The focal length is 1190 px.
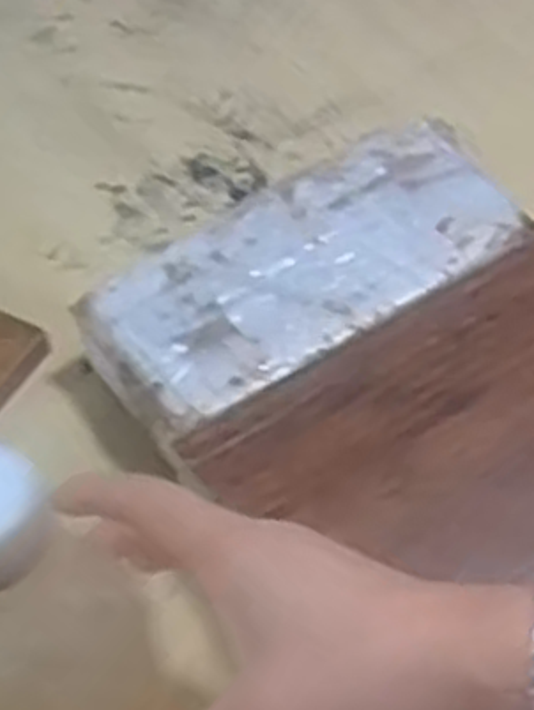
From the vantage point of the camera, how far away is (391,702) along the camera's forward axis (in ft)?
1.084

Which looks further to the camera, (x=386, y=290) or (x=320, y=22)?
(x=320, y=22)

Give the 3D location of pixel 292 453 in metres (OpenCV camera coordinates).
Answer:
(0.011, 0.041, 0.494)

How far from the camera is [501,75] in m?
0.745

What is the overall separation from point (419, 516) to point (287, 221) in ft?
0.583

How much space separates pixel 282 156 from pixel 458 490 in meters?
0.297

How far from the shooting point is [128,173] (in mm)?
709

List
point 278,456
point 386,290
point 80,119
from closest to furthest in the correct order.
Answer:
1. point 278,456
2. point 386,290
3. point 80,119

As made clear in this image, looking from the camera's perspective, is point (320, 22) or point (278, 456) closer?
point (278, 456)

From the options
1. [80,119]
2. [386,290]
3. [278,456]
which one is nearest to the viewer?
[278,456]

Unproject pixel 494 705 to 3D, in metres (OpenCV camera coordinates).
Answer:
(0.063, 0.098, 0.322)

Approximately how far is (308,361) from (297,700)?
0.216 m

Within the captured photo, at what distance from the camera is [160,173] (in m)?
0.706

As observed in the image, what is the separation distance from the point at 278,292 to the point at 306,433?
85mm

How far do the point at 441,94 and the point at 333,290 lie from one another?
232 mm

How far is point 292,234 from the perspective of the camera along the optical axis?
1.899 feet

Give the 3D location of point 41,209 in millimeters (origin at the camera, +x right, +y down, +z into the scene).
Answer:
(-125, -80, 690)

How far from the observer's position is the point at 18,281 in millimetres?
664

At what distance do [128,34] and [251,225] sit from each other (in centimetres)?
26.4

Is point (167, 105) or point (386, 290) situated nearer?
point (386, 290)

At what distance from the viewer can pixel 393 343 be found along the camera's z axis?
536mm

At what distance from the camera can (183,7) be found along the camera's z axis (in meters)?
0.808

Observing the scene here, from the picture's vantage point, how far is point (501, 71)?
747mm
